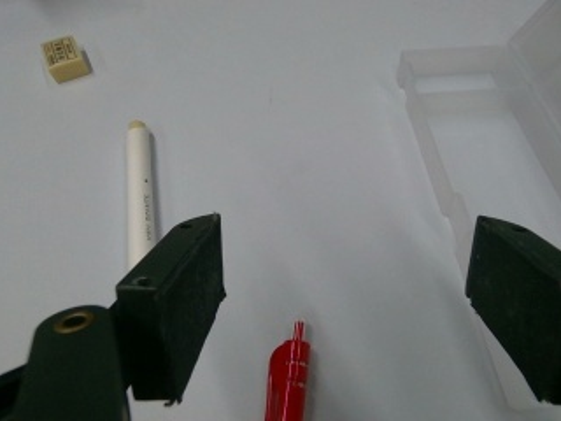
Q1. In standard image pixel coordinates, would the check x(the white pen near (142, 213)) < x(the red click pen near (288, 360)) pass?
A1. Yes.

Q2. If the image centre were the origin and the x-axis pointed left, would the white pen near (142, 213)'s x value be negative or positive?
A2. Positive.

